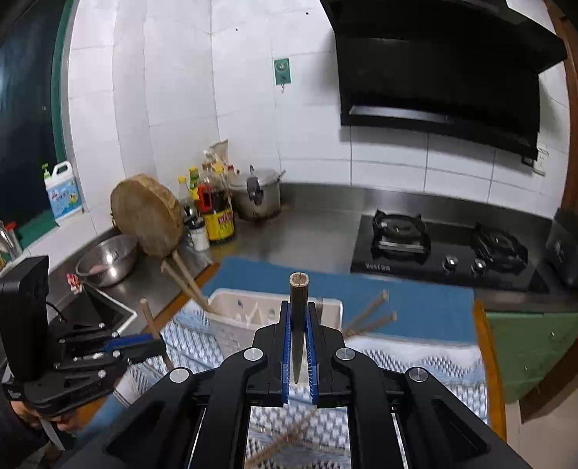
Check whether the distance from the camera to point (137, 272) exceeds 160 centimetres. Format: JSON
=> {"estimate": false}
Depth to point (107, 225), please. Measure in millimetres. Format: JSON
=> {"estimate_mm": 825}
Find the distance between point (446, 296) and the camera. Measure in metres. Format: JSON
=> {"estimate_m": 0.446}
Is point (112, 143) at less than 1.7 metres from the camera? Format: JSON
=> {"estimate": true}
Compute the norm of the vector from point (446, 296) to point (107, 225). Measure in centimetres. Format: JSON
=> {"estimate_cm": 123.7}
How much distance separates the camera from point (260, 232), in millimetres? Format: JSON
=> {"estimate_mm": 909}
